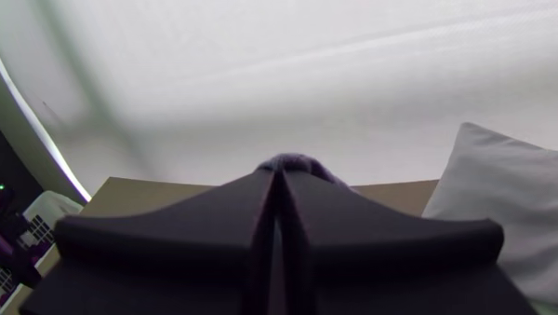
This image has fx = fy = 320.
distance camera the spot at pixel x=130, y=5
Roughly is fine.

50 centimeters

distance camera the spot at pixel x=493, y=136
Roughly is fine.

34 centimeters

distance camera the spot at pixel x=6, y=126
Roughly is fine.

112 centimeters

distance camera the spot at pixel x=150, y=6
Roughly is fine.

49 centimeters

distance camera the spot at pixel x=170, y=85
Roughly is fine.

60 centimeters

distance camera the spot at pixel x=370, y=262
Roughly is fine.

4 centimeters

